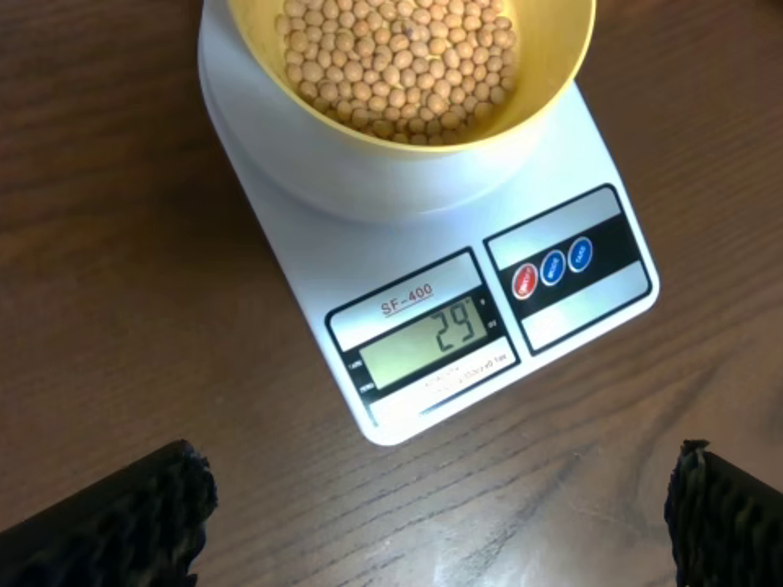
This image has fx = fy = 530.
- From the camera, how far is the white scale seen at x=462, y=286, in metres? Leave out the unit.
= 0.226
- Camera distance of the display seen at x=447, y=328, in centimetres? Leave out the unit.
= 22.5
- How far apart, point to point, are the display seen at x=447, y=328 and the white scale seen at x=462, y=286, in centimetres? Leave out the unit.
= 1.9
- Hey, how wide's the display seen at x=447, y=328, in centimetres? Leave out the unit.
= 1.8
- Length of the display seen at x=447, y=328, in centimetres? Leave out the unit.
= 5.2
